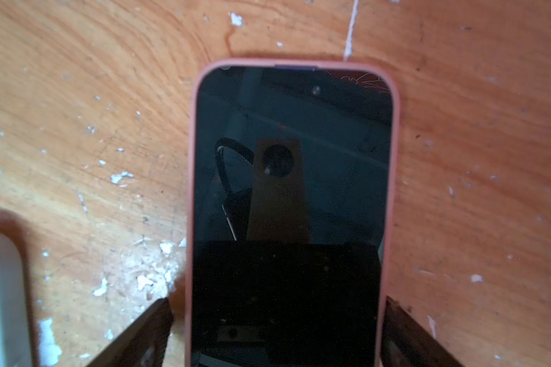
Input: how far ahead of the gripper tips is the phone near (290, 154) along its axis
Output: 0.8in.
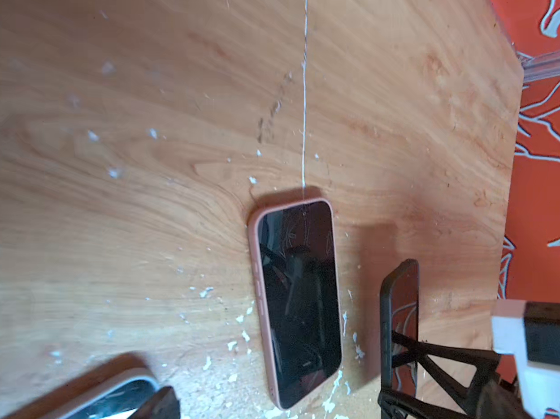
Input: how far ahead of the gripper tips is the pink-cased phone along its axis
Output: 4.9in.
